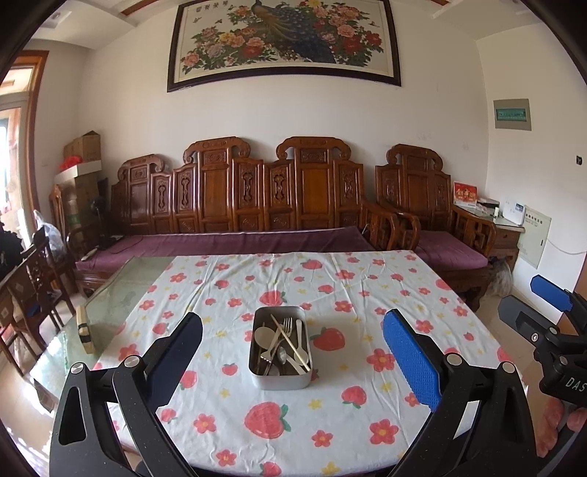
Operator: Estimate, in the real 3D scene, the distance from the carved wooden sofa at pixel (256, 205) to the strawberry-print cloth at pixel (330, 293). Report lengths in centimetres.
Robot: 101.9 cm
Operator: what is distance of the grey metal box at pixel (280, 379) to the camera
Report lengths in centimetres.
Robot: 36.3 cm
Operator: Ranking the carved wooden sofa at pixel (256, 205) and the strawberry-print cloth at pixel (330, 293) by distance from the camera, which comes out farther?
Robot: The carved wooden sofa
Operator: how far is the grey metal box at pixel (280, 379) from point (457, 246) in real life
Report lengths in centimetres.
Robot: 142.7 cm
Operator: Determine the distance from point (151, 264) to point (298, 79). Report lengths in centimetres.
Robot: 150.3 cm
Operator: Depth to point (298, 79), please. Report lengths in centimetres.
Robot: 127.9 cm
